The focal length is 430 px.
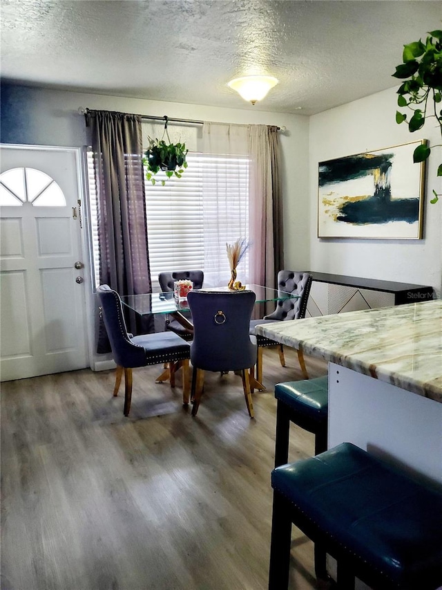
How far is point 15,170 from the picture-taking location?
3.93m

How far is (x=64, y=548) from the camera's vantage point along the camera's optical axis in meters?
1.88

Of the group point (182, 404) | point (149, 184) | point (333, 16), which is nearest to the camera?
point (333, 16)

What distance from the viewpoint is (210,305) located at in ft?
9.64

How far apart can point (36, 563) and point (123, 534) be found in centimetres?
37

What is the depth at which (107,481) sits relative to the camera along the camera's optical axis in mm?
2377

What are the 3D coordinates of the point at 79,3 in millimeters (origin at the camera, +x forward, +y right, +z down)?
(2354, -767, -1579)

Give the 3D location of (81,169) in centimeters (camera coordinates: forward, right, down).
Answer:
(409, -132, -118)

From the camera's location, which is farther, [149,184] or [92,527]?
[149,184]

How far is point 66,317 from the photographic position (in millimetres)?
4246

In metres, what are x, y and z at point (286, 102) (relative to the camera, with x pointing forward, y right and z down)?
(4.48, 0.68, -1.99)

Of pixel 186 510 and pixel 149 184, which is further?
pixel 149 184

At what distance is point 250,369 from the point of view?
3.74m

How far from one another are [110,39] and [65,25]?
0.31m

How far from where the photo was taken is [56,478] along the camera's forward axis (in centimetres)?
241

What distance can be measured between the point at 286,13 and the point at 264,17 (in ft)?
0.43

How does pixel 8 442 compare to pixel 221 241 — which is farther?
pixel 221 241

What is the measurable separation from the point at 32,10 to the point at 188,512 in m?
2.78

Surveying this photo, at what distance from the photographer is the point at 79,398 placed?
142 inches

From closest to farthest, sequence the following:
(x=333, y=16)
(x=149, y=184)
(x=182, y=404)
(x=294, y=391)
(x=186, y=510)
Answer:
(x=294, y=391), (x=186, y=510), (x=333, y=16), (x=182, y=404), (x=149, y=184)

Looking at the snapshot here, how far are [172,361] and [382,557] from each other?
8.34ft

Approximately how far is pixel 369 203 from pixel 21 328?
11.8ft

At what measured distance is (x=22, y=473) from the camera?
2.48m
